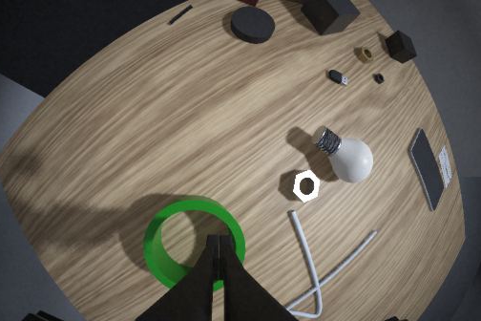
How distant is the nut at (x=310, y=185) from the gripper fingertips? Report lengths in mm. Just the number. 152
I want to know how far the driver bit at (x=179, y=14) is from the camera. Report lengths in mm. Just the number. 226
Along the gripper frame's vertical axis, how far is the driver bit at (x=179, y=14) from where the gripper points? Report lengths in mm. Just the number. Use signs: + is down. -237
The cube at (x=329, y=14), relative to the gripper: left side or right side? right
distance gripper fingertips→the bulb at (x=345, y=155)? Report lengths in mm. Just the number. 168
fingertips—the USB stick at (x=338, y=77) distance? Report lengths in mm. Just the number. 265
